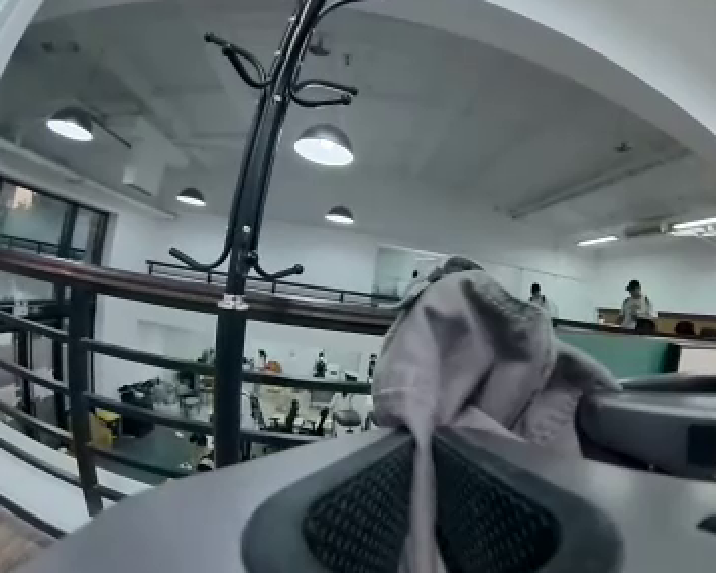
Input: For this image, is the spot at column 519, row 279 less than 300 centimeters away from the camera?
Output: Nope
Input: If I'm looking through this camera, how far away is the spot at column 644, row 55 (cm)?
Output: 79.5
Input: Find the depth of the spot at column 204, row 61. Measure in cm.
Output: 280.8
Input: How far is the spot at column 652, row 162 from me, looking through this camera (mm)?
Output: 2675
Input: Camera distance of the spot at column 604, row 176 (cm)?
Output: 339.5
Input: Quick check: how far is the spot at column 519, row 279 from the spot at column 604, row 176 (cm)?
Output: 268.9
